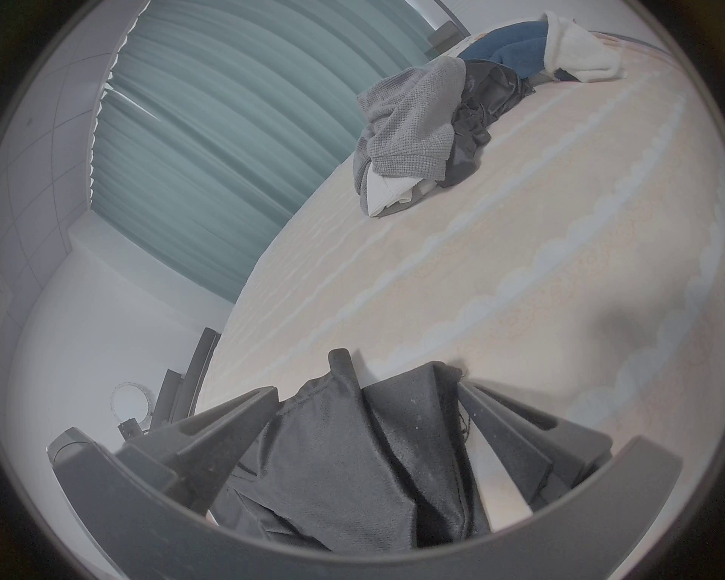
How far away does pixel (276,320) sit from the point where this was shot? Reply in plain English.

38.0 cm or so.

What's nearer the camera in this picture, pixel (363,279) or pixel (388,216)? Reply in plain English.

That's pixel (363,279).

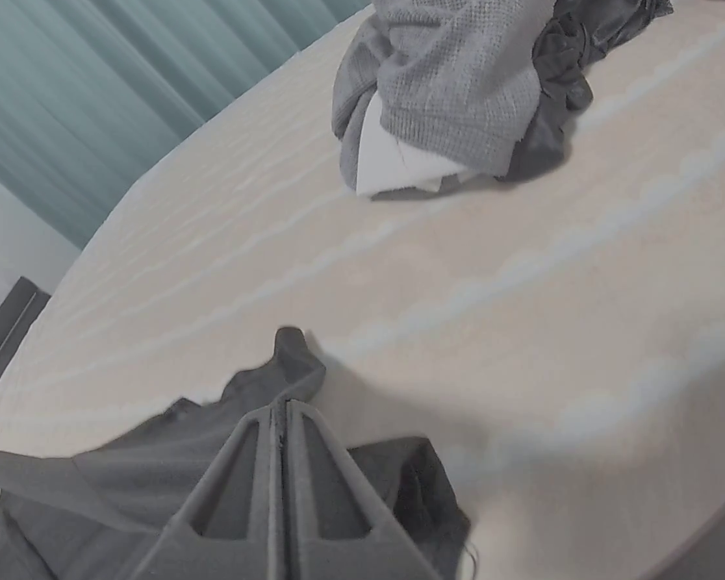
How far away does pixel (193,189) sit from the point where this was shot? Reply in plain English.

59.4 cm or so.

What's nearer the camera in this picture, pixel (86,15) or pixel (517,47)? Reply in plain English.

That's pixel (517,47).

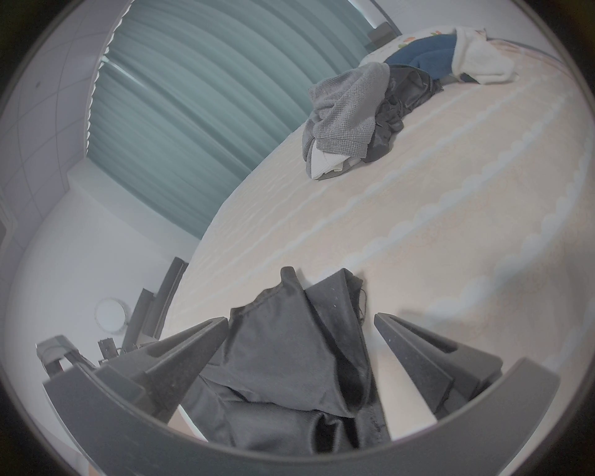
How far away does pixel (357,103) sit from the point where this was shot? Reply in plain English.

18.1 cm or so.

What's nearer the camera in this picture, pixel (279,116) or pixel (381,214)? Reply in plain English.

That's pixel (381,214).

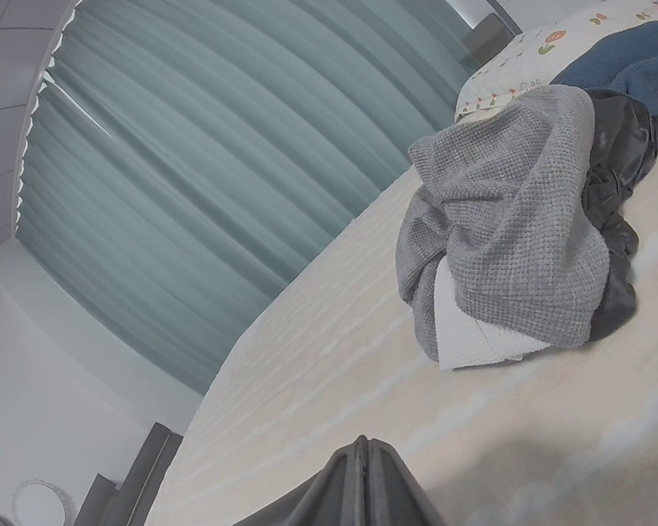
How far away does pixel (397,365) sit from the point where this was shot? Reply in plain English.

25.5 cm or so.

What's nearer the camera in this picture, pixel (587,424) or pixel (334,172)? Reply in plain English.

That's pixel (587,424).

